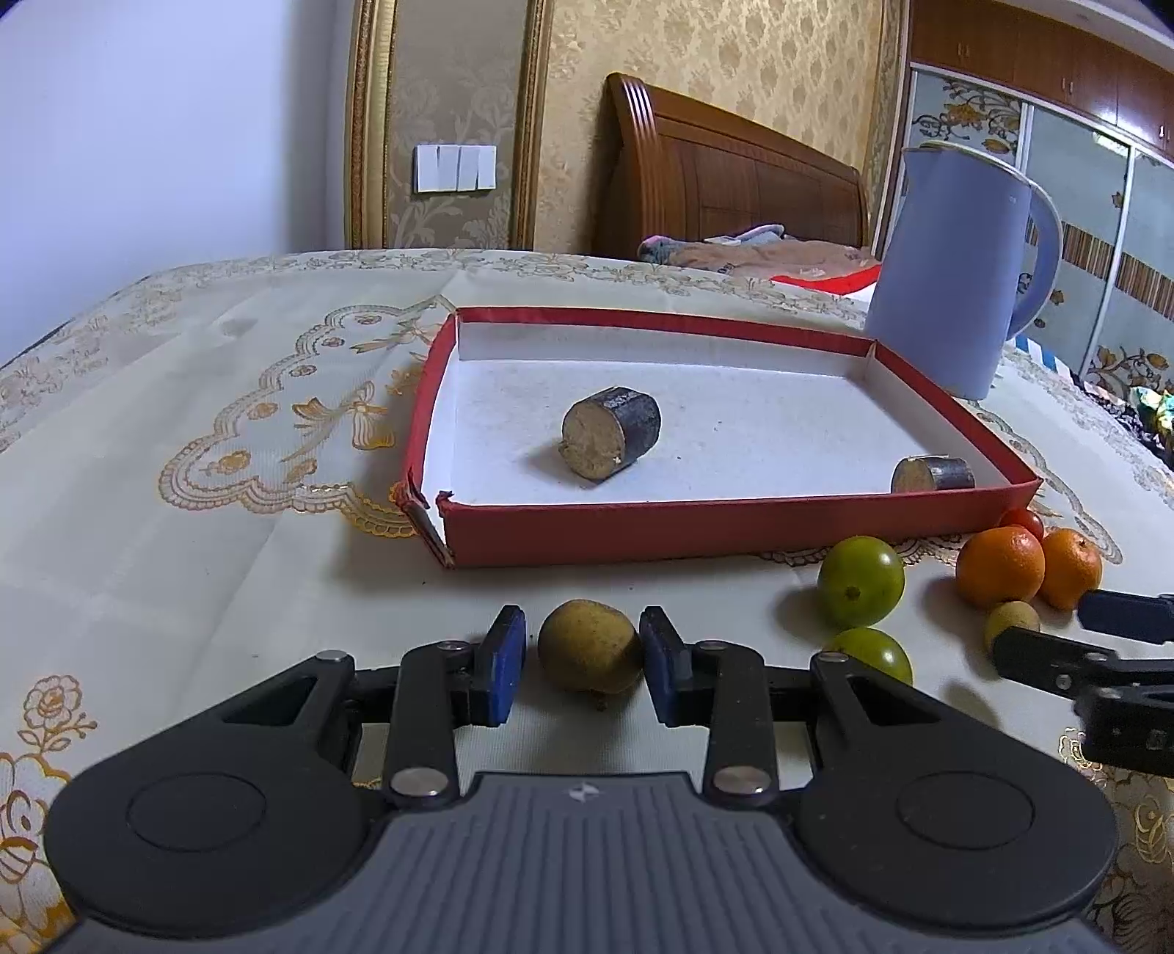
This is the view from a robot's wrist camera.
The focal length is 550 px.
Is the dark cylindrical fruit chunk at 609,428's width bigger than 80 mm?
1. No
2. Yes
1.
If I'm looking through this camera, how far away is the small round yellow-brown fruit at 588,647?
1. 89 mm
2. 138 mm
2.
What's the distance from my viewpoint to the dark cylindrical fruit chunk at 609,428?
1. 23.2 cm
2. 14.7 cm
1.
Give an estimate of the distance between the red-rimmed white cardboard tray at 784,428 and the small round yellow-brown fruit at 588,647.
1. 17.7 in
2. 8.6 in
2.
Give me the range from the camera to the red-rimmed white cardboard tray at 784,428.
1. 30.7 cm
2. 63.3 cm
1.
